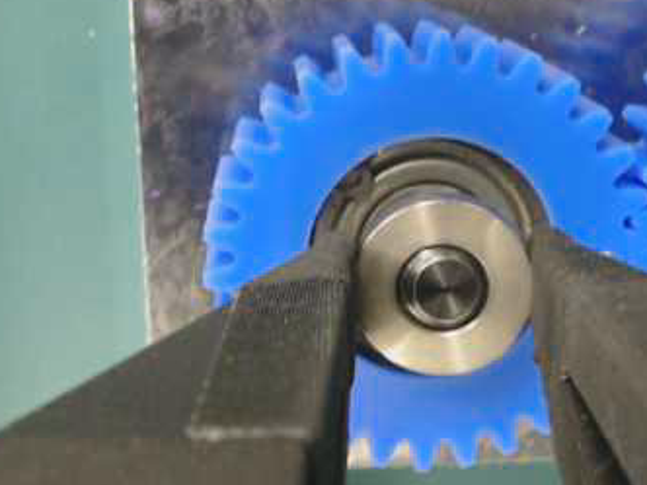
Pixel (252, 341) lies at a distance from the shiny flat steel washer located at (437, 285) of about 0.052 m.
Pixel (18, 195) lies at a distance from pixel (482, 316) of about 0.110 m.
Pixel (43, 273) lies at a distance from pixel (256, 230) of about 0.078 m.
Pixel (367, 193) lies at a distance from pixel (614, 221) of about 0.036 m.
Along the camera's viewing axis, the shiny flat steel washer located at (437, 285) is 0.160 m out.
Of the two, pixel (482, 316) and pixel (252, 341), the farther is pixel (482, 316).
